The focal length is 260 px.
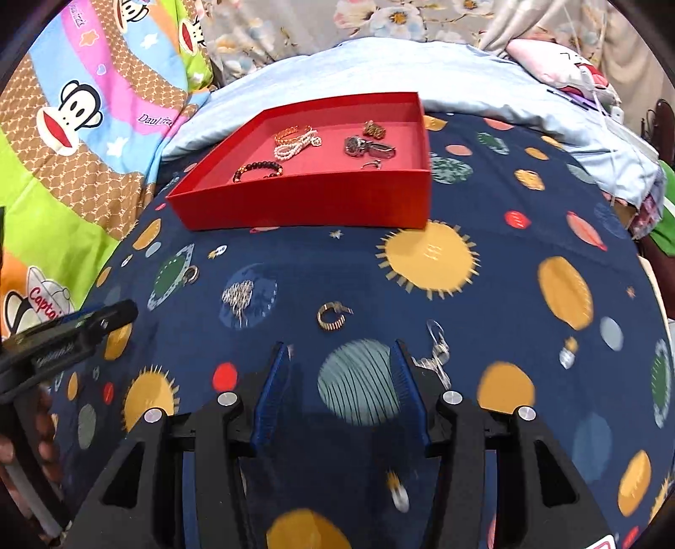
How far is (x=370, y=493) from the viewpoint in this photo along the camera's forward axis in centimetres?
9.7

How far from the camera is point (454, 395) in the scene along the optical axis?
0.248 feet

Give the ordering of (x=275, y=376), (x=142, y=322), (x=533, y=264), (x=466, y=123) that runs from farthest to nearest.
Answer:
1. (x=466, y=123)
2. (x=142, y=322)
3. (x=533, y=264)
4. (x=275, y=376)

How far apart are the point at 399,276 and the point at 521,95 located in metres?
0.522

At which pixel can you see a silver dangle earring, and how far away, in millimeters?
(434,352), 134 millimeters

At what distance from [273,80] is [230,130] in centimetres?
42.0

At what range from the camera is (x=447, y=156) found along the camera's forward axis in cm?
24.2

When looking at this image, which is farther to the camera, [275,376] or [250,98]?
[250,98]

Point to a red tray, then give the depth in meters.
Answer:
[304, 198], 0.183 meters

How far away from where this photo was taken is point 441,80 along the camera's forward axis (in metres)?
0.372

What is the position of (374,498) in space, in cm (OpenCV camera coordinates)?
(1.7, 10.4, 9.5)

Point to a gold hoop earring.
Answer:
(191, 275)

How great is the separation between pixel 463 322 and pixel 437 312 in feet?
0.055

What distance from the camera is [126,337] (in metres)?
0.184

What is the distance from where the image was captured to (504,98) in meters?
0.296

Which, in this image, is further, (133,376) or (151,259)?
(151,259)

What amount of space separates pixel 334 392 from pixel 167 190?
1.396ft

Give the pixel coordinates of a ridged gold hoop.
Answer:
(331, 317)

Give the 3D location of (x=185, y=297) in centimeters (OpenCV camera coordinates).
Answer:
(-13.1, 1.1, 19.6)

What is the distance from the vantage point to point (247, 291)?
0.184 meters

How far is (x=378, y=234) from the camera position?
7.38 inches

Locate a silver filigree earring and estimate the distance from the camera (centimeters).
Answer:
[239,297], 18.2 centimeters
